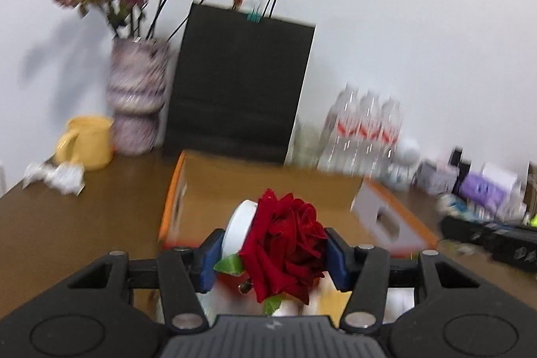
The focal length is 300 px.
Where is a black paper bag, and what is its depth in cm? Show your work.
Location: (240, 72)
Endpoints: (174, 76), (297, 102)
Size in pixels = √((297 − 174)² + (102 − 76)²) = 126 px
Actual size ≈ 24.9 cm
Depth = focal length × actual size ÷ size in pixels = 300 × 24.9 ÷ 126 = 59.3 cm
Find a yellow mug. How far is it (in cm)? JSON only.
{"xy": [86, 144], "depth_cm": 44.5}
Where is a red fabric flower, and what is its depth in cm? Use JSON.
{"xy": [281, 255], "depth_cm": 13.1}
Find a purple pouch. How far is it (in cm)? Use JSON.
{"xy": [477, 189], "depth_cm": 64.0}
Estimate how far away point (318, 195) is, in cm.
52.0
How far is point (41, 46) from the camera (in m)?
0.537
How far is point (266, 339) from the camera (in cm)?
5.3
